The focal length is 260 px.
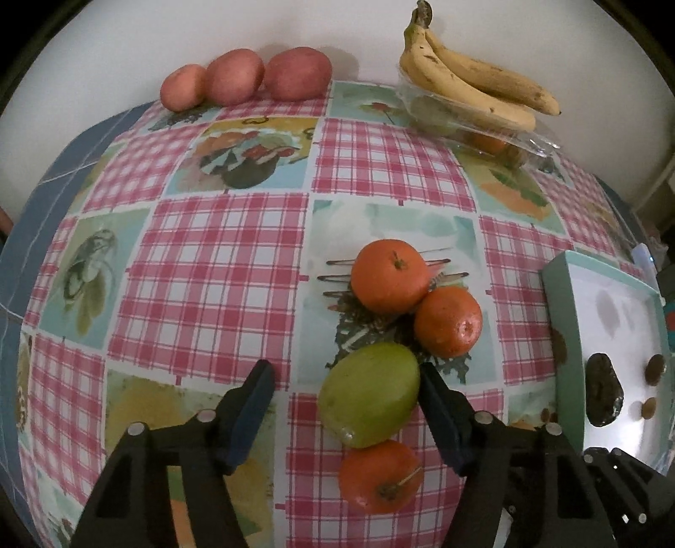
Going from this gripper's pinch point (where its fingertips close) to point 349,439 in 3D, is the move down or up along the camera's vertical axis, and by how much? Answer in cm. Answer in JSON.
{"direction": "down", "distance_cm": 2.0}

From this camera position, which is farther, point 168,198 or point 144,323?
point 168,198

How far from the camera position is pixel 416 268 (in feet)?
0.381

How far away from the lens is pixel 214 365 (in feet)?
0.388

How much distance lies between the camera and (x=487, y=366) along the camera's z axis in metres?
0.130

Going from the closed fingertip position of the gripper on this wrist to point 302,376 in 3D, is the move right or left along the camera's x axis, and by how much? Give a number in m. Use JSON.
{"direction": "left", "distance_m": 0.019}

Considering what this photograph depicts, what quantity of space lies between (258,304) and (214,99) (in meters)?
0.268

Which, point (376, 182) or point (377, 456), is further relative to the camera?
point (376, 182)

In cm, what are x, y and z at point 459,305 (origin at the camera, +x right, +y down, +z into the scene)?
(5.3, 0.4, 11.0)

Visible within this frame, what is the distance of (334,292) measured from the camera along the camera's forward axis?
0.460 feet

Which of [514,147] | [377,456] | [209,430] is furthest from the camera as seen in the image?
[514,147]

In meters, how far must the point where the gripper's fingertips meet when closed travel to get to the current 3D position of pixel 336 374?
0.033

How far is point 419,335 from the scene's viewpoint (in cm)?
11.7

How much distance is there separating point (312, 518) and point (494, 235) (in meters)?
0.212

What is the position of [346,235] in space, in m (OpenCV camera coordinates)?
(0.003, -0.037, 0.153)

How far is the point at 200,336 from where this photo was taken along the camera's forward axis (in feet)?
0.405

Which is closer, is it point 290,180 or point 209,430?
point 209,430

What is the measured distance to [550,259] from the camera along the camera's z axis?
162 millimetres

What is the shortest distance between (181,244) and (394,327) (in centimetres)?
14.2

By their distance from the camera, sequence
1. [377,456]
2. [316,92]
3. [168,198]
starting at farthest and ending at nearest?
[316,92] → [168,198] → [377,456]

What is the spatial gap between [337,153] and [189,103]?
227 mm

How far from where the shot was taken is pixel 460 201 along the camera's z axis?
171 millimetres

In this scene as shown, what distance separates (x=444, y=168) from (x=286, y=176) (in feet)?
0.421

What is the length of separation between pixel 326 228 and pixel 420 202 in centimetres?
7.0

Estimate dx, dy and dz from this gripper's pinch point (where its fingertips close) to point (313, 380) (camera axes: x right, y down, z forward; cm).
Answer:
(-1.4, 0.6, -0.9)

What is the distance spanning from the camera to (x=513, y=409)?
120mm

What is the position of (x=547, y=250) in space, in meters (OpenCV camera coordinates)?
(0.171, -0.038, 0.164)
